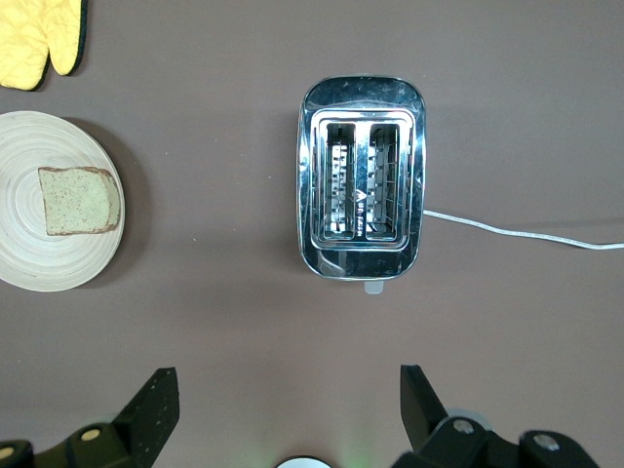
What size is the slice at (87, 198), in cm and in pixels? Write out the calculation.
Actual size ~ 13.2 cm
Edges: (44, 201), (118, 197)
Size in pixels = sqrt((118 - 44)**2 + (201 - 197)**2) = 74 px
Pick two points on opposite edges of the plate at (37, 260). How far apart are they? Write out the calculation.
Actual size ~ 29.2 cm
Edges: (62, 119), (62, 290)
Size in pixels = 290 - 119 = 171 px
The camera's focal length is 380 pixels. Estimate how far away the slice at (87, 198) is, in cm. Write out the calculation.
Distance = focal length * actual size / size in pixels = 380 * 13.2 / 74 = 67.8 cm
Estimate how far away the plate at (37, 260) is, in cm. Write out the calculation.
Distance = focal length * actual size / size in pixels = 380 * 29.2 / 171 = 64.9 cm
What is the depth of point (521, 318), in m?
0.66
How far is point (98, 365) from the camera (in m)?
0.71
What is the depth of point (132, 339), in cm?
70.3
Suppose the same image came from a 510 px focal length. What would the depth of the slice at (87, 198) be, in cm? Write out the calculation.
Distance = focal length * actual size / size in pixels = 510 * 13.2 / 74 = 91.0 cm
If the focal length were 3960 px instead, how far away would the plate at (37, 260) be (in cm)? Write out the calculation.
Distance = focal length * actual size / size in pixels = 3960 * 29.2 / 171 = 676.2 cm
